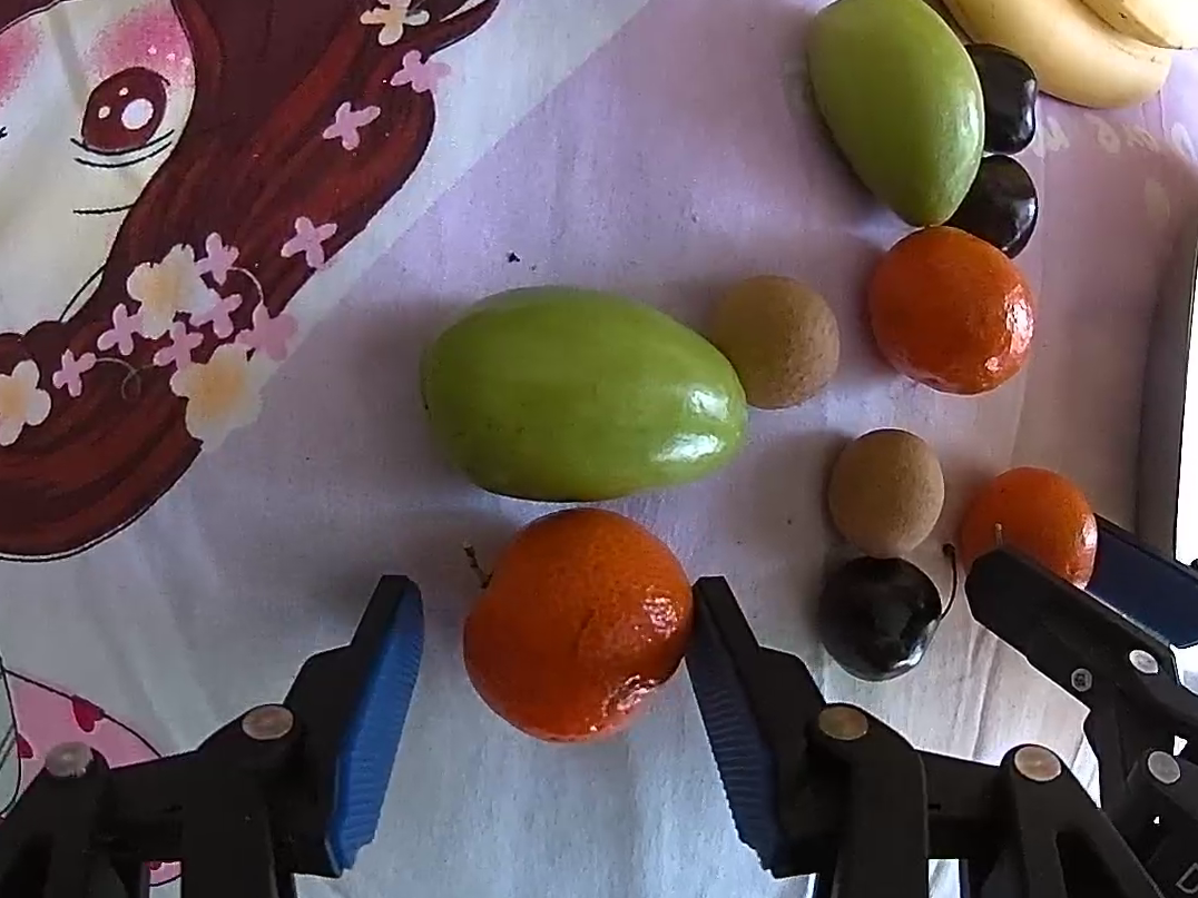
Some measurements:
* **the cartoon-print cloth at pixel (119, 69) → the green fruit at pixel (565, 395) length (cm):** 11.6
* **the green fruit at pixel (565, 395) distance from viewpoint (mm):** 102
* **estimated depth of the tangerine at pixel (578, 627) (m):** 0.101
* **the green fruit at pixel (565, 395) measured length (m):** 0.054
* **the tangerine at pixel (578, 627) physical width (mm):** 34
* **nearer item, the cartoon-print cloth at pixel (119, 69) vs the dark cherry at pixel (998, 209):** cartoon-print cloth
